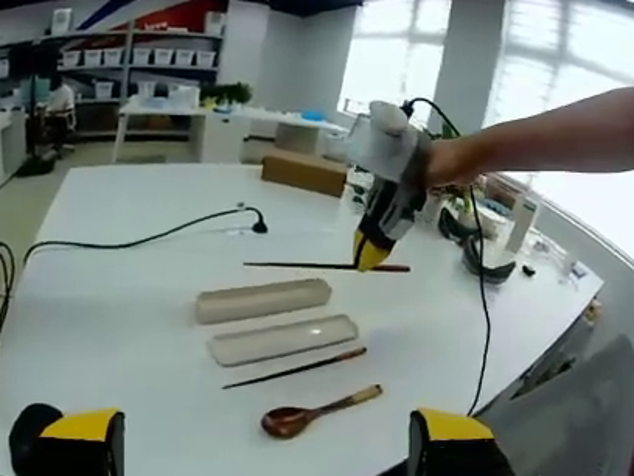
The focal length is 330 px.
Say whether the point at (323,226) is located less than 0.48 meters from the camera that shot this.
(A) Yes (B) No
B
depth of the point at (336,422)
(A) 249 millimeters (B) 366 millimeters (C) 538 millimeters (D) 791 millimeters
B
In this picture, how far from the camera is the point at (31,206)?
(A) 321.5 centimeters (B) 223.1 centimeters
B
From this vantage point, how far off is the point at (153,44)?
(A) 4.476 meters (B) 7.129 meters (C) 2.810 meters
A
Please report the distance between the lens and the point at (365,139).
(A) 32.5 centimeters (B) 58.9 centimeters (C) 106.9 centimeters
A
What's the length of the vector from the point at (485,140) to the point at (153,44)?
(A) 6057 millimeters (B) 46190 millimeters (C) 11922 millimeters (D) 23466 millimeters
A
